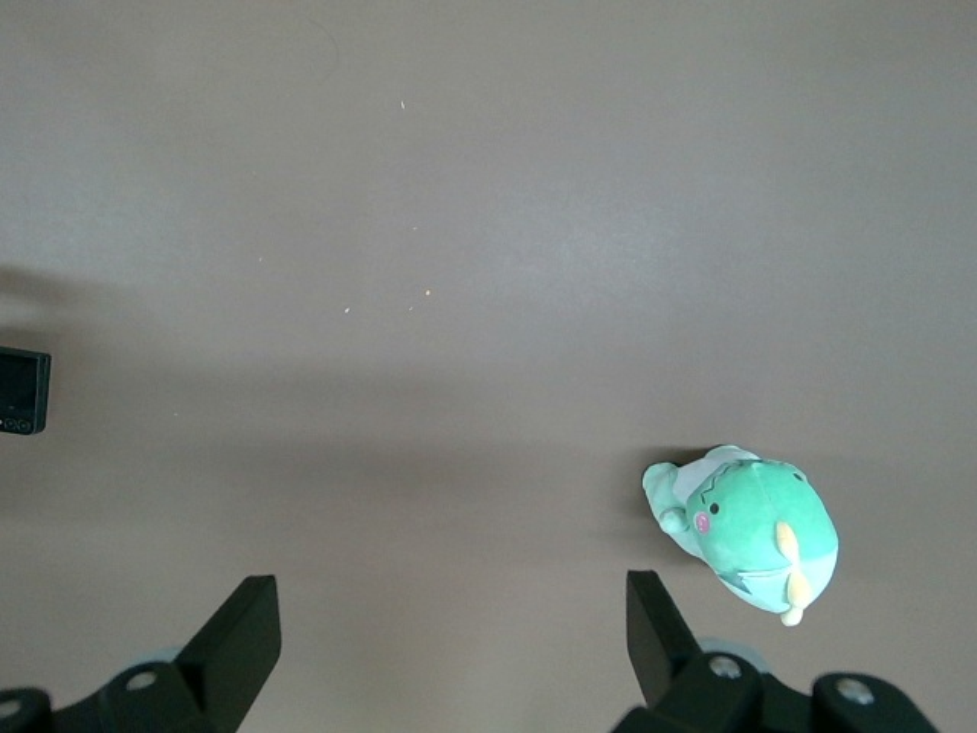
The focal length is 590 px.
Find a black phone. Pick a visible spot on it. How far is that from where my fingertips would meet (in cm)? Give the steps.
Where the fingertips would meet: pixel (453, 584), depth ≈ 16.4 cm
Black phone: pixel (25, 370), depth ≈ 58.1 cm
Ahead = object depth − fingertip depth = 58.1 − 16.4 = 41.7 cm
Right of the fingertips ≈ -45.3 cm
Down from the fingertips ≈ -5.8 cm
Straight-line distance = √(ahead² + right² + down²) = √(41.7² + (-45.3)² + (-5.8)²) = 61.8 cm
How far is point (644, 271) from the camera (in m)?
0.574
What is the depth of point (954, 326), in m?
0.574
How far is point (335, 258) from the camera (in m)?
0.577
